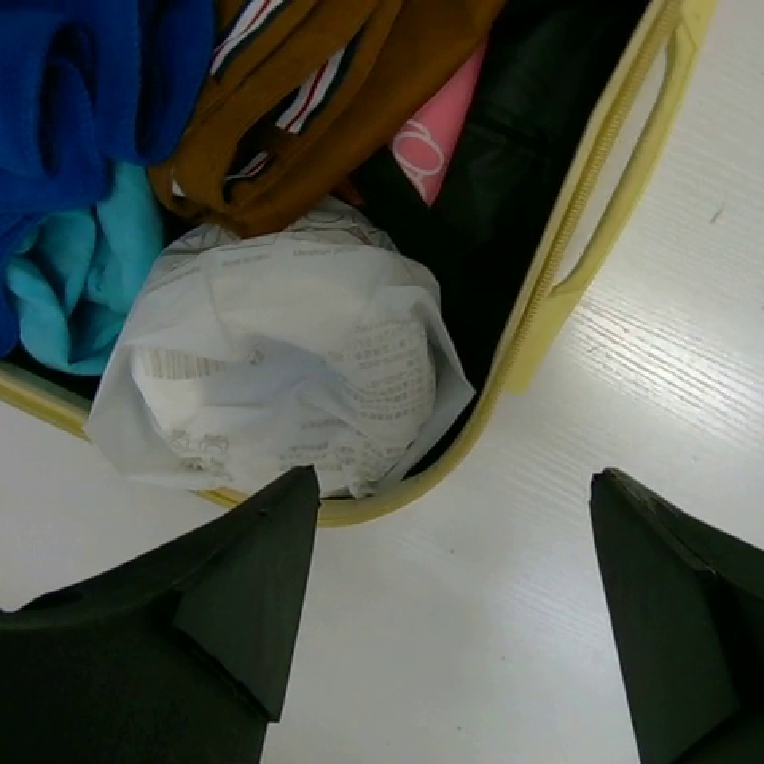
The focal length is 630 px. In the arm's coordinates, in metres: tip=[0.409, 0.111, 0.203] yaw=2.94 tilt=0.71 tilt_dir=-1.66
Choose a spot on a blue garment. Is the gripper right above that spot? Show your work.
Blue garment: pixel (40, 96)
Where the gripper would land: (480, 406)
Error right in the image ≈ -0.163 m
Error up in the image ≈ 0.119 m
Image right, in the arm's axes = (cos(yaw), sin(yaw)) = (cos(2.94), sin(2.94)) = (-0.980, 0.200)
Image up, in the arm's axes = (-sin(yaw), cos(yaw)) = (-0.200, -0.980)
Move = error right × image right + error up × image up = -0.163 × (-0.980, 0.200) + 0.119 × (-0.200, -0.980) = (0.136, -0.149) m
Goal = tip + move = (0.409, 0.111) + (0.136, -0.149) = (0.545, -0.038) m
Length of the move = √(0.136² + (-0.149)²) = 0.202 m
Lined up (within 0.02 m)? 0.202 ≥ 0.02, so no
